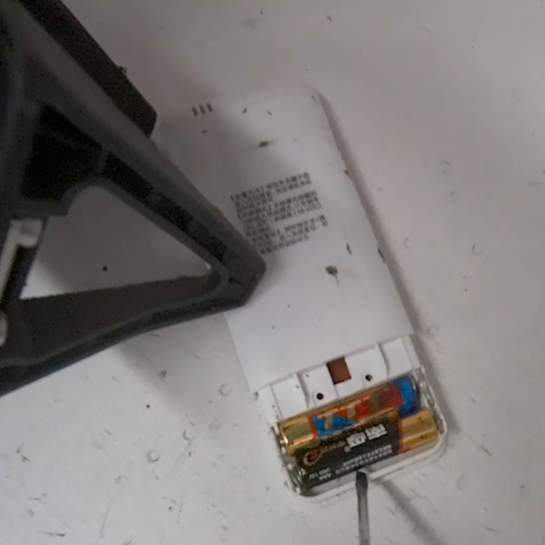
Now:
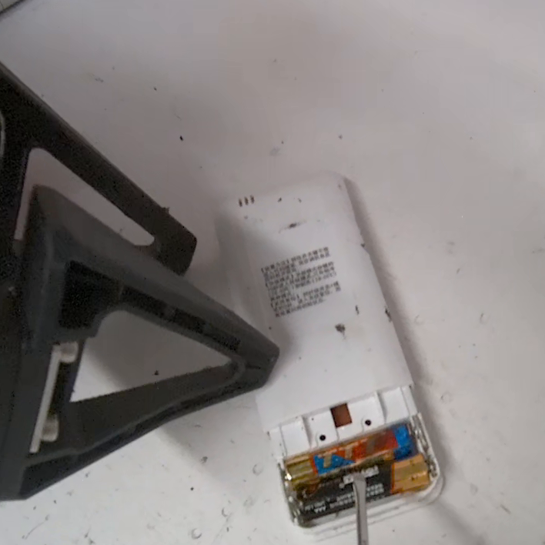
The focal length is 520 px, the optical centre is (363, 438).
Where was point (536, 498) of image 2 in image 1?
[517, 442]
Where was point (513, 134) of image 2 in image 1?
[517, 51]
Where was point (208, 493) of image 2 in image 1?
[168, 412]
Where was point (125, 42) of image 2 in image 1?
out of view
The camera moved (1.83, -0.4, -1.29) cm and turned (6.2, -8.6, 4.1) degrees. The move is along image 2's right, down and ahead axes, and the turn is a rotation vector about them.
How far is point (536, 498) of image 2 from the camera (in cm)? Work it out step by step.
In image 1: (517, 442)
Lens distortion: small
With the camera's turn undone = (517, 442) rotated by (-6.2, 8.6, -4.1) degrees = (610, 486)
Parallax in x = 610 − 536 = 74 px
Pixels from centre = 610 − 363 = 247 px
Depth = (focal length × move right − pixels from centre × move ahead) ÷ parallax = (520 × 1.83 − 247 × (-1.29)) ÷ 74 = (951.6 − (-318.63)) ÷ 74 = 1270.23 ÷ 74 = 17.2 cm
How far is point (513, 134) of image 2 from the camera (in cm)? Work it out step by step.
In image 1: (517, 51)
Lens distortion: small, but non-square pixels can throw off triangulation
Depth by eye ≈ 22.3 cm
